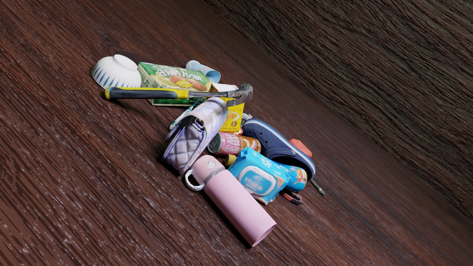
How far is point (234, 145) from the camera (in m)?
0.850
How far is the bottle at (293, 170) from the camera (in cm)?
86.7
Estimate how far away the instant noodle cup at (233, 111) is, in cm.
91.1
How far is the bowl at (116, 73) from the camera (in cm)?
81.9
